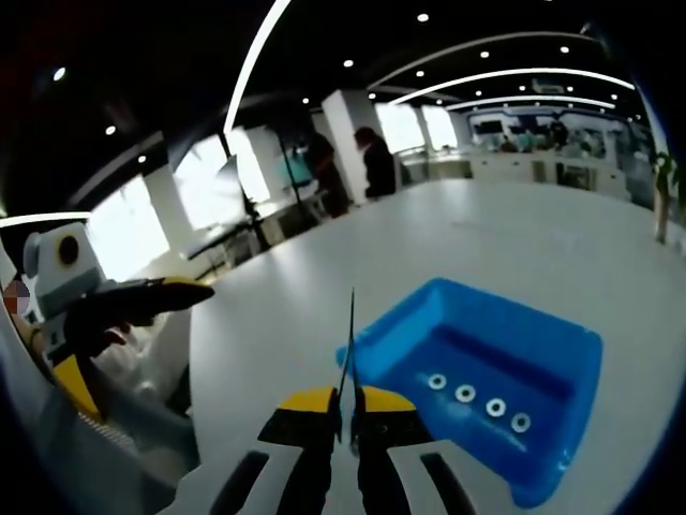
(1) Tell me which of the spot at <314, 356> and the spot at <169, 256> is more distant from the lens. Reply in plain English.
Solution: Ranking the spot at <314, 356> and the spot at <169, 256> by depth, the farther comes out as the spot at <169, 256>.
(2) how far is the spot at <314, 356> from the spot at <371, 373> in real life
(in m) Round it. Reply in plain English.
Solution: A straight line from the spot at <371, 373> to the spot at <314, 356> would be 0.08m long.
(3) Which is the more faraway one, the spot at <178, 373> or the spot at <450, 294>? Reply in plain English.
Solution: When the spot at <178, 373> and the spot at <450, 294> are compared by camera distance, the farther is the spot at <178, 373>.
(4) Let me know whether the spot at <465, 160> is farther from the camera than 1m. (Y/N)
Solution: Y
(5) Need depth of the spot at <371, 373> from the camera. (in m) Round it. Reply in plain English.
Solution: The z-distance from the camera to the spot at <371, 373> is 0.18m.
